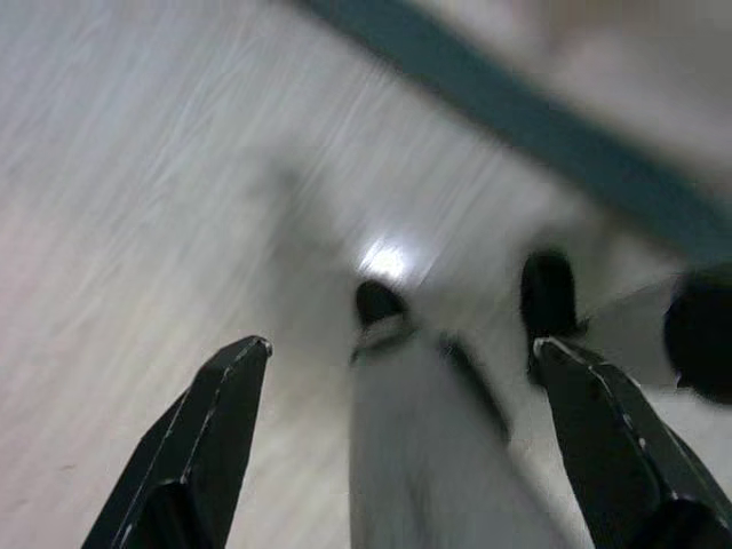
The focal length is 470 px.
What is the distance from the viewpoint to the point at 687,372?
30.6 cm

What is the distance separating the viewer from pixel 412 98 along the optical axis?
0.582m

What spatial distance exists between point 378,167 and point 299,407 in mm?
331

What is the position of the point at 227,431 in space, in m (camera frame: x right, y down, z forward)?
(-0.025, 0.028, 0.083)

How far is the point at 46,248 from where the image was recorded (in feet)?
1.928

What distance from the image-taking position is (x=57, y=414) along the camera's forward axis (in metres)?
0.615

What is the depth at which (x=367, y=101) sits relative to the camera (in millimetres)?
583

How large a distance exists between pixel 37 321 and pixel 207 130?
33.5cm

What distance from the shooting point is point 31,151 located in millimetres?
580

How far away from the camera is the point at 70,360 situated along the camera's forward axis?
608 millimetres

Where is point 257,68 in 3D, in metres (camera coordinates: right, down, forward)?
(-0.139, -0.257, 0.579)

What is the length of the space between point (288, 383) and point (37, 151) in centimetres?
43.4

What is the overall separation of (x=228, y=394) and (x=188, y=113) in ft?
1.904

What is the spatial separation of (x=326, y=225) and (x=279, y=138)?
0.407ft

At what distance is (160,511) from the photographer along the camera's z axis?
66 millimetres

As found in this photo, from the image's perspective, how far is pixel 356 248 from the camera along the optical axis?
0.605 meters

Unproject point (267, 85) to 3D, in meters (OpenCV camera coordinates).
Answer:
(-0.128, -0.236, 0.580)

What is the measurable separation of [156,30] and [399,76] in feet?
1.018
